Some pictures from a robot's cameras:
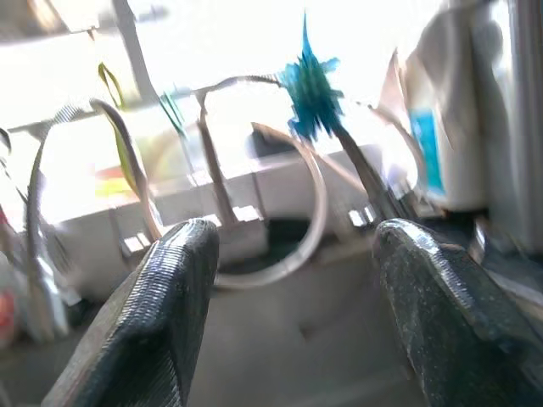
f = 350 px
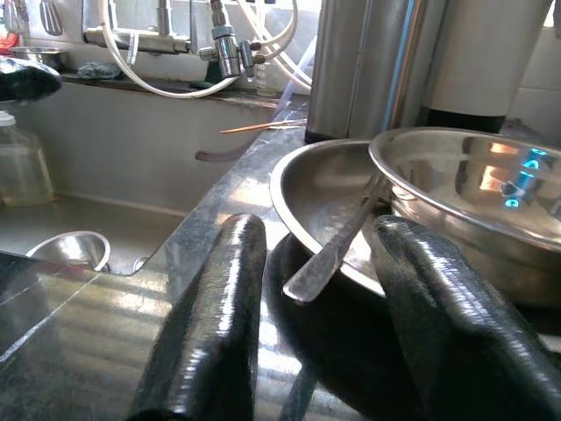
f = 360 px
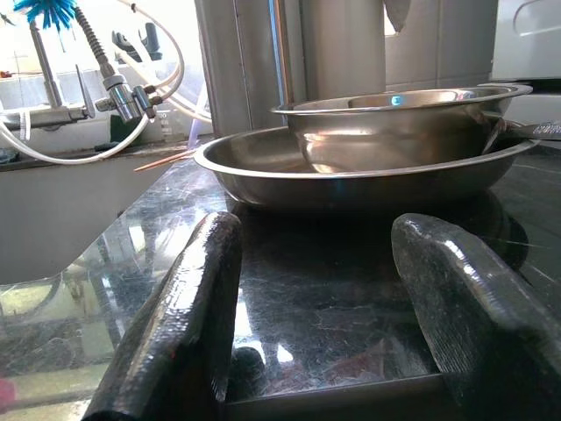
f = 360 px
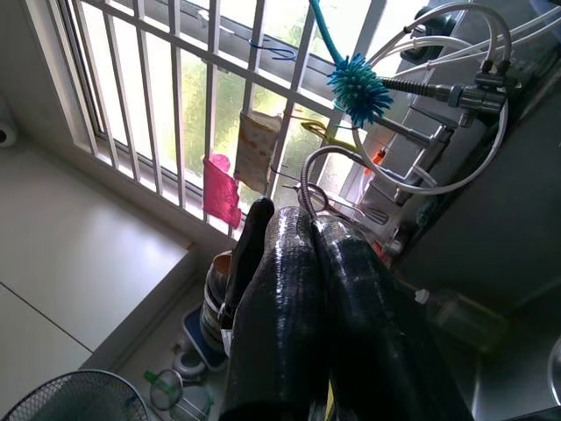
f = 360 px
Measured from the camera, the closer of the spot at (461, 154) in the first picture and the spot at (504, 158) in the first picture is the spot at (504, 158) in the first picture.
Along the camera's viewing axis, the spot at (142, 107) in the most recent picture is 107 cm out.
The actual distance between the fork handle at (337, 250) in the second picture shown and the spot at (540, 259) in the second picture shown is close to 7 cm.
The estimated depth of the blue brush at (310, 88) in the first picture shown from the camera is 30 cm.
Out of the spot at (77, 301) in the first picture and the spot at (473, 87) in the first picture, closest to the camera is the spot at (473, 87) in the first picture.
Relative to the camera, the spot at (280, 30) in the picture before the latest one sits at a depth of 32 cm.
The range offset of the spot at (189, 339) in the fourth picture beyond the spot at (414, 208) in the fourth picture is 61 cm.
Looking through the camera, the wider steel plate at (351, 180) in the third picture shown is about 13 cm away.
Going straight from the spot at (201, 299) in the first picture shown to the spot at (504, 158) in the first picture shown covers 35 cm.
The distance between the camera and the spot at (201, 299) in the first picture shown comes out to 8 cm.
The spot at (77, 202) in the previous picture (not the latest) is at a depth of 56 cm.
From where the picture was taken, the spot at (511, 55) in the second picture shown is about 36 cm away.
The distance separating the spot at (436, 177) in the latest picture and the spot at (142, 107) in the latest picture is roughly 88 cm.
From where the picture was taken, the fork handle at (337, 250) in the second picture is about 12 cm away.
